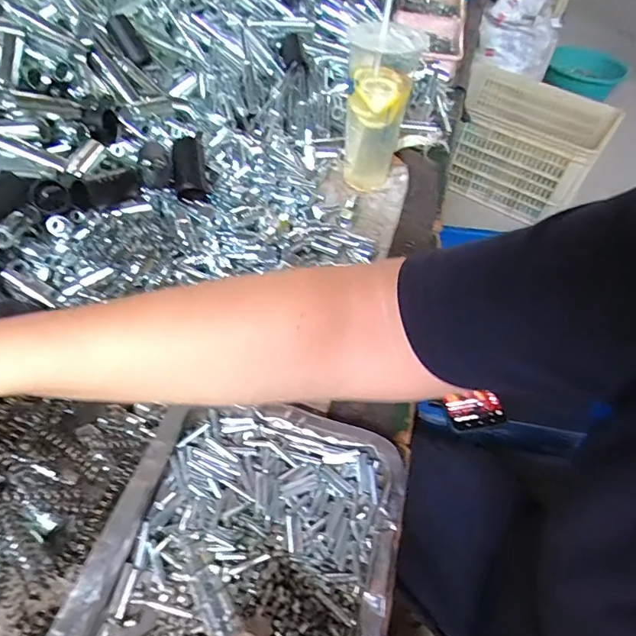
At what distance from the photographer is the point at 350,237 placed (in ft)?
1.756

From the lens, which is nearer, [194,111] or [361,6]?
[194,111]

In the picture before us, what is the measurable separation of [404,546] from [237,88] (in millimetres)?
652

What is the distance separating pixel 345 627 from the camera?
298 millimetres

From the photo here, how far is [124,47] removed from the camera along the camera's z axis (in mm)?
658

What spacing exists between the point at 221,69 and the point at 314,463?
25.46 inches

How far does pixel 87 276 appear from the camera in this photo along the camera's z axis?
0.430 meters

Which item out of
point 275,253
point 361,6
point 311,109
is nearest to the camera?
point 275,253

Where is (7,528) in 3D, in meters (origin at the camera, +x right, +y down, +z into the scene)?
(-0.204, 0.138, 0.308)

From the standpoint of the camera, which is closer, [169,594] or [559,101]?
[169,594]

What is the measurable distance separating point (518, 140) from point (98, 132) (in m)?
1.516

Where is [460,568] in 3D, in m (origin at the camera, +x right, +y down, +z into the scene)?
(0.144, 0.254, 0.486)

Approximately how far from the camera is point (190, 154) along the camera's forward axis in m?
0.496

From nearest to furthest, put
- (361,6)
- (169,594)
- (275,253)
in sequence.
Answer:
(169,594)
(275,253)
(361,6)

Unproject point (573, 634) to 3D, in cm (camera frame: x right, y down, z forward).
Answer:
(13.5, 16.7, 25.4)

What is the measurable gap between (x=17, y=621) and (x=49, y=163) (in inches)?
16.48

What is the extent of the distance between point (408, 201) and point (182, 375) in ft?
1.415

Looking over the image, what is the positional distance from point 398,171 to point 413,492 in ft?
1.364

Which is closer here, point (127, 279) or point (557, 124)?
point (127, 279)

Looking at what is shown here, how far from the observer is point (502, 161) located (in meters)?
1.724

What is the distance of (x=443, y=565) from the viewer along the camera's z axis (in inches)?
19.25

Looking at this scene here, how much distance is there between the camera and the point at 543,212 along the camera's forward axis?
173.5cm

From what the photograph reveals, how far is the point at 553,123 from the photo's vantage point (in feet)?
7.030
